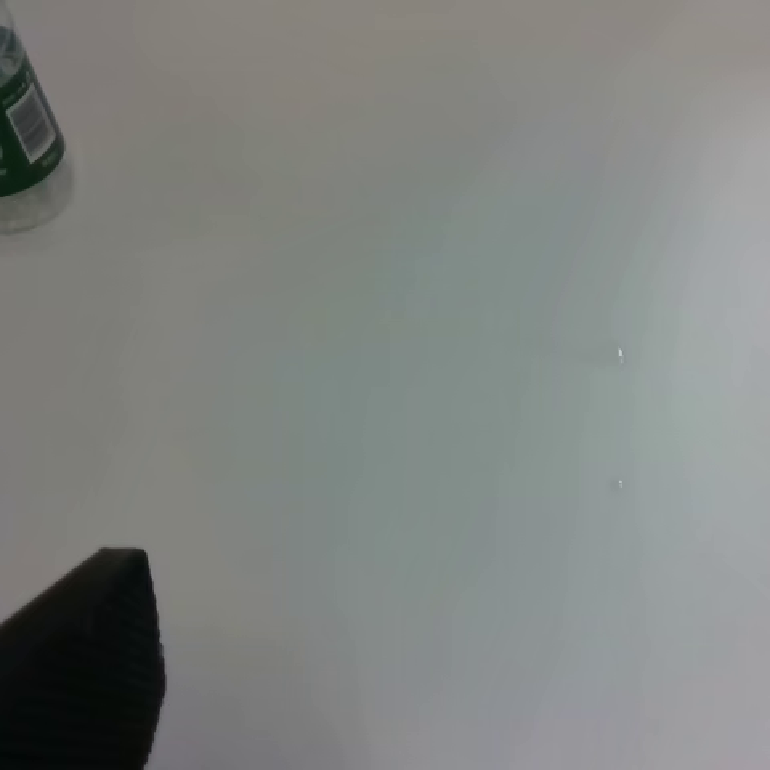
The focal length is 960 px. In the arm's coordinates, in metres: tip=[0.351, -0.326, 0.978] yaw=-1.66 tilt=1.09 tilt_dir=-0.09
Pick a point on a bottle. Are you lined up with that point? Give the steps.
Bottle: pixel (16, 164)
Where the gripper would land, going straight down: below the image
Offset right in the image: about -0.206 m
Offset up in the image: about 0.304 m
Image right, in the arm's axes = (cos(yaw), sin(yaw)) = (cos(-1.66), sin(-1.66)) = (-0.089, -0.996)
Image up, in the arm's axes = (-sin(yaw), cos(yaw)) = (0.996, -0.089)
Move = offset right * image right + offset up * image up = -0.206 * (-0.089, -0.996) + 0.304 * (0.996, -0.089) = (0.321, 0.178) m
Goal = tip + move = (0.351, -0.326) + (0.321, 0.178) = (0.672, -0.148) m
Length of the move = sqrt(0.321^2 + 0.178^2) = 0.367 m
Lined up (within 0.02 m)? 0.367 >= 0.02, so no
